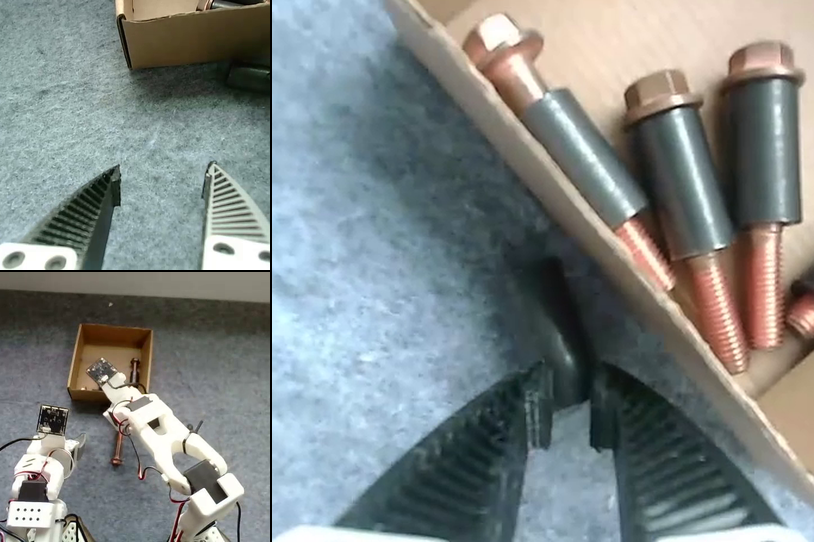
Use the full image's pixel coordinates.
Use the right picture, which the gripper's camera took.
Operator: Which one is closer to the lens, the spot at pixel [507, 443] or the sleeve near [561, 322], in this image?
Robot: the spot at pixel [507, 443]
Operator: Which one is closer to the lens, the spot at pixel [351, 314] or the spot at pixel [808, 421], in this image?
Robot: the spot at pixel [808, 421]
Operator: Measure how far the spot at pixel [371, 30] and the spot at pixel [351, 314] are from each other.
Robot: around 7.1 cm
Operator: depth from camera for the spot at pixel [371, 30]
Robot: around 14.0 cm
Operator: distance camera the spot at pixel [723, 350]
Robot: around 12.8 cm
Operator: Next, the distance between the spot at pixel [723, 350] and the sleeve near [561, 322].
Robot: around 4.1 cm
